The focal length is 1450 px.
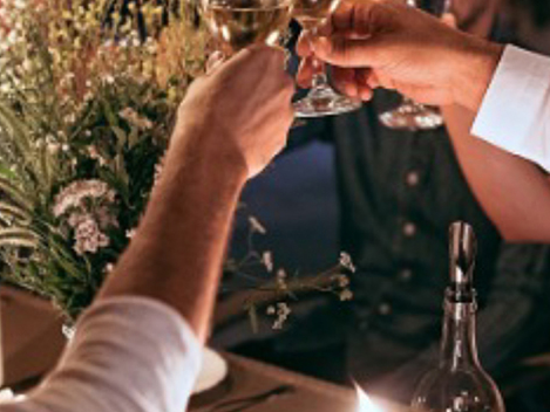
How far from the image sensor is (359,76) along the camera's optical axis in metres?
1.70

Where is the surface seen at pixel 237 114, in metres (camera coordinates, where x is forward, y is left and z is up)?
(1.12, 0.03, 0.07)

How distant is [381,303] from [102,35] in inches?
47.0

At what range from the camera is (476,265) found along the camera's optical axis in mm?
2657

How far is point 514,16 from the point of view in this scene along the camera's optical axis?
4323 millimetres

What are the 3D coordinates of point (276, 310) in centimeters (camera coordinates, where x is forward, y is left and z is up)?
(153, 0, -11)

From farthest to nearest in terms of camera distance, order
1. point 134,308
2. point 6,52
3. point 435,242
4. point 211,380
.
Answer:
point 435,242 > point 211,380 > point 6,52 > point 134,308

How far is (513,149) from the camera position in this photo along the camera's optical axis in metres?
1.65

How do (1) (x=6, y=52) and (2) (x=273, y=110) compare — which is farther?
(1) (x=6, y=52)

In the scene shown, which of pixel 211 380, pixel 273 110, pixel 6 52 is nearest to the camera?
pixel 273 110

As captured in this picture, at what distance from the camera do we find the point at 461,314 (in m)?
1.46

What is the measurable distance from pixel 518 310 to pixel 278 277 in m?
1.09

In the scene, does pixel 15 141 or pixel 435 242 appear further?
pixel 435 242

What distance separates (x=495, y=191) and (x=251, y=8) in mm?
1097

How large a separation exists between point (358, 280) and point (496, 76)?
1.16 metres

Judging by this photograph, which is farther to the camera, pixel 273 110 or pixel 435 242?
pixel 435 242

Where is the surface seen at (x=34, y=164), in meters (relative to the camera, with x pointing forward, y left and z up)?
(1.58, 0.26, 0.05)

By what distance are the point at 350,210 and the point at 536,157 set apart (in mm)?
1194

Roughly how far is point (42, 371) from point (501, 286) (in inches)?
36.0

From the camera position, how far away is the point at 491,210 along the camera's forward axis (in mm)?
2403

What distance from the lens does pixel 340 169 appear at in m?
2.82

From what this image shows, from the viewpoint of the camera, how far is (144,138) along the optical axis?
157 cm

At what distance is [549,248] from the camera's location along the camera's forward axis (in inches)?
100
